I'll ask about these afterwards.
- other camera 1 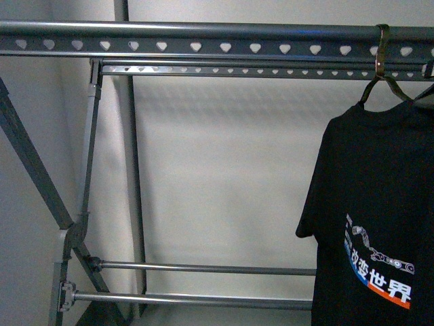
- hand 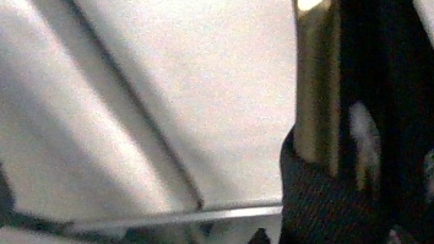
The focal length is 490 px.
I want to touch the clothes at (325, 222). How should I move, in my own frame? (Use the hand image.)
Estimate: 0.0 inches to the right, 0.4 inches up and 0.3 inches back.
